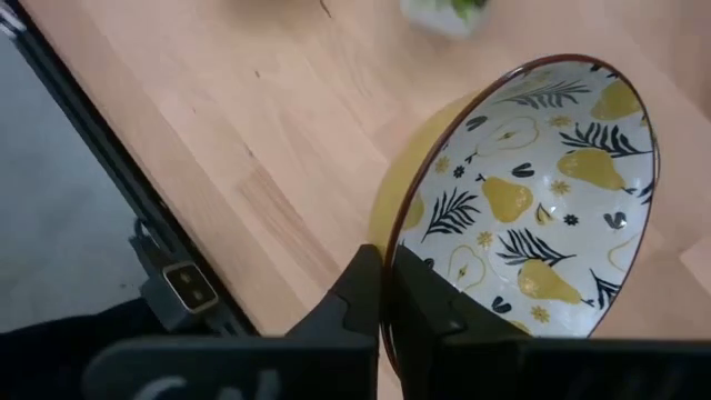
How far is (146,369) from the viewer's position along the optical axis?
36mm

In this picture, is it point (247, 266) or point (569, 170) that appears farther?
point (247, 266)

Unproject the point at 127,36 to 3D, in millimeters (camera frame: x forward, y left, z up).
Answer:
(365, 231, 169)

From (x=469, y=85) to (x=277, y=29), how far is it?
7.56 inches

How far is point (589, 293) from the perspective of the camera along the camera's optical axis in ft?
0.52

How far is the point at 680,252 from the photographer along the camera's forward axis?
322 mm

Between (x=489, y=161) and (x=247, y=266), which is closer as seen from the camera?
(x=489, y=161)

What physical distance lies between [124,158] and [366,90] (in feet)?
0.81

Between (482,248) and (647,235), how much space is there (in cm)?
26.5

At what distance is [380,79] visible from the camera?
34.3cm

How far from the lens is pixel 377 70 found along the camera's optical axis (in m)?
0.34

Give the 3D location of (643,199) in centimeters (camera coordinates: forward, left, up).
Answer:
(15.0, -12.1, 0.1)

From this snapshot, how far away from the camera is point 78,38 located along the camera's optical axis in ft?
1.22

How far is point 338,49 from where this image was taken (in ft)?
1.14

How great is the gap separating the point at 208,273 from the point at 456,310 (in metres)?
0.32

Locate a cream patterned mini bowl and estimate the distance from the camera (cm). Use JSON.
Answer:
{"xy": [522, 211], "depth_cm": 16.3}

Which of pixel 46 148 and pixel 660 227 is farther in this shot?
pixel 46 148

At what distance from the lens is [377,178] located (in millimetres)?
338
